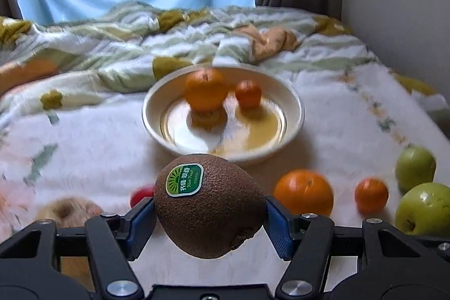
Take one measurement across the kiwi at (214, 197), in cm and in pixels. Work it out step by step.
True size ~ 4.4 cm
Opposite edges: (166, 233), (247, 173)
Size in pixels = sqrt((247 - 166)**2 + (233 - 173)**2) = 101 px
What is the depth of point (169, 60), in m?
0.795
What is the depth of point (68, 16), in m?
1.389
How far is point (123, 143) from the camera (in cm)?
35.6
